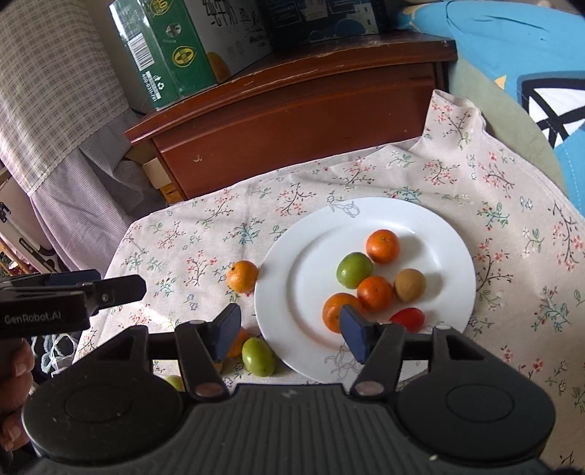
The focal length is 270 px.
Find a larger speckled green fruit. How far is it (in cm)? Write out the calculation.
Location: (356, 266)
Endpoints: (339, 282), (367, 257)
Apparent span = √((367 - 339)² + (282 - 257)²) = 38 px
Real span ≈ 3.2 cm
Distance = focal length × real span / apparent span = 270 × 3.2 / 38 = 22.7 cm
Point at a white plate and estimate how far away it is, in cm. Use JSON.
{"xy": [297, 279], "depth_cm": 26.5}
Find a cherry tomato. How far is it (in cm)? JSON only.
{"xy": [411, 317], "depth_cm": 18.5}
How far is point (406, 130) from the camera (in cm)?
34.2
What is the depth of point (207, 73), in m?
0.284
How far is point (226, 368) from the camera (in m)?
0.225
